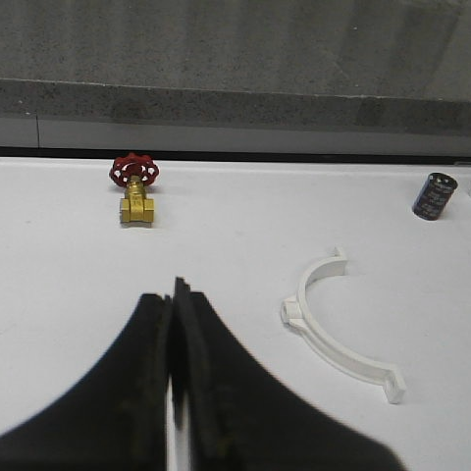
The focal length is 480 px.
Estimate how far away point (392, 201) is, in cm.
56.5
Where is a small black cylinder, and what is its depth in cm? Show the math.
Location: (439, 188)
Endpoints: (424, 218), (445, 175)
Span in the image = sqrt((445 - 424)^2 + (218 - 175)^2) = 48 px
Actual span ≈ 5.1 cm
Distance = focal length * actual span / span in the image = 480 * 5.1 / 48 = 51.0 cm
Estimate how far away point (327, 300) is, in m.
0.436
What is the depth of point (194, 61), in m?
0.589
